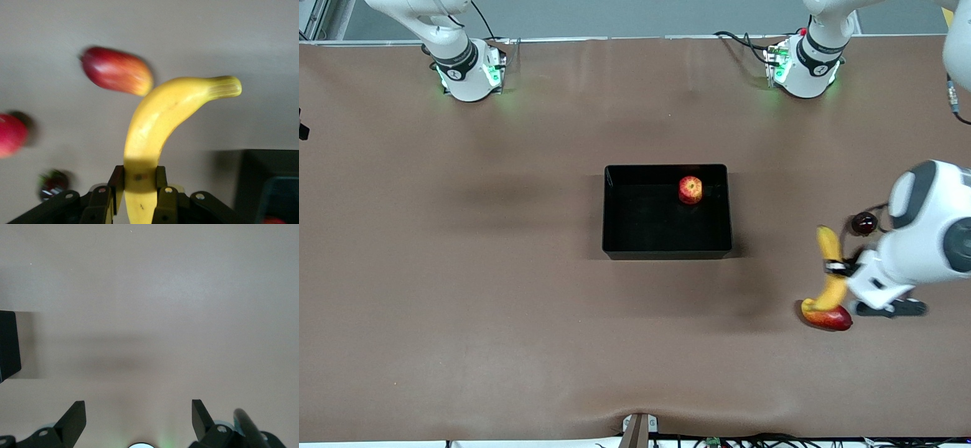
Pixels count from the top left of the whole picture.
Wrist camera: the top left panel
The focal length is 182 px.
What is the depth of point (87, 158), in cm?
38.2
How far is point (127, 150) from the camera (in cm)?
15.3
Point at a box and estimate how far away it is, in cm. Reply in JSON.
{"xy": [268, 182], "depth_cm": 28.1}
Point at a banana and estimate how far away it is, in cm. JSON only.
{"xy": [154, 121], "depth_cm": 14.3}
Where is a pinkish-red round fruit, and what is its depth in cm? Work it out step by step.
Pixel: (9, 135)
Opposite edges: (14, 116), (14, 152)
Span in pixels = 152 − 116 = 36 px
True span ≈ 6.6 cm
Depth = focal length × true span ÷ span in pixels = 182 × 6.6 ÷ 36 = 33.4 cm
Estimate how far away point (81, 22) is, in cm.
30.5
